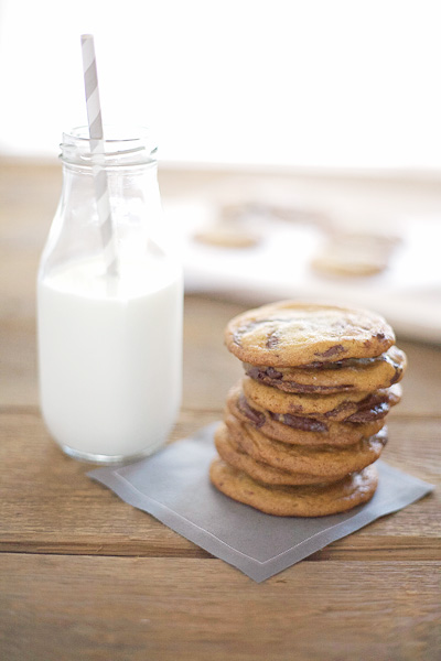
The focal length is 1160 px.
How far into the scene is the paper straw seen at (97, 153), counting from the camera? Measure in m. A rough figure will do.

Around 0.49 m.

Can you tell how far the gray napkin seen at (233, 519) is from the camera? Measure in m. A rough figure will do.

Roughly 0.49 m.

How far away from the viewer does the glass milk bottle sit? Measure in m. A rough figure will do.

It's 0.51 m away.

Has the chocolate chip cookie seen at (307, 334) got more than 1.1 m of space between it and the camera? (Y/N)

N.

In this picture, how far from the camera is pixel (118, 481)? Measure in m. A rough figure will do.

About 0.51 m from the camera.

